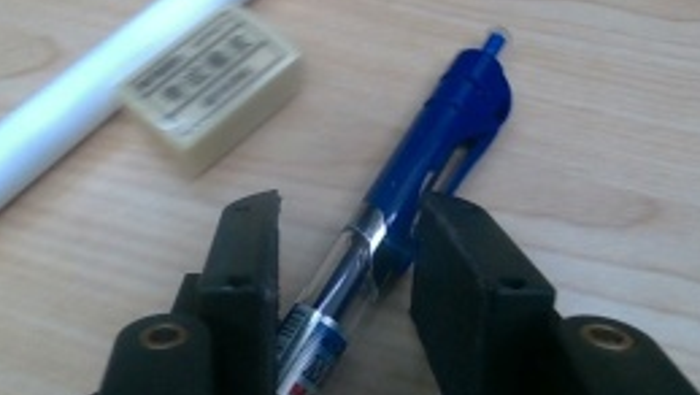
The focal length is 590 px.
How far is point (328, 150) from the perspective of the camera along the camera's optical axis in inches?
4.93

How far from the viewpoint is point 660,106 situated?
5.39 inches

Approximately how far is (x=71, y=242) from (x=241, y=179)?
3.6cm

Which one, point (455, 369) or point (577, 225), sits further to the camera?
point (577, 225)

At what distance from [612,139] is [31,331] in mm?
124

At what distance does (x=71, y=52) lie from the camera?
0.431ft

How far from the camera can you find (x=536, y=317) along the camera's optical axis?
0.236ft

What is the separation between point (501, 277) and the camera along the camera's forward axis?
0.240 ft

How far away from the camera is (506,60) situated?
5.49 inches

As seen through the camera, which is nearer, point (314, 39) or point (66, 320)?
point (66, 320)

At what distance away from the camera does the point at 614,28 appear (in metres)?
0.15

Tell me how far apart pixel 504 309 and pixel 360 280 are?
2.7cm

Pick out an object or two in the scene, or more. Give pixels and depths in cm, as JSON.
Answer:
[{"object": "blue pen", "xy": [395, 231], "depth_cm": 9.6}, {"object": "long white stick", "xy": [55, 101], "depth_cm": 11.3}, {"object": "small cream eraser", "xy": [212, 85], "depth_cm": 11.5}]

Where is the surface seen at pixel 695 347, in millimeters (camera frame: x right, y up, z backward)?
(63, -28, -113)

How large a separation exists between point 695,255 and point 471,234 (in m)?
0.06

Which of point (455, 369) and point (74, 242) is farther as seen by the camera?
point (74, 242)

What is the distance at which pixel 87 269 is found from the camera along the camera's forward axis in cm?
10.9

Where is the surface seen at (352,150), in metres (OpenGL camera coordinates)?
(0.000, 0.010, -0.126)
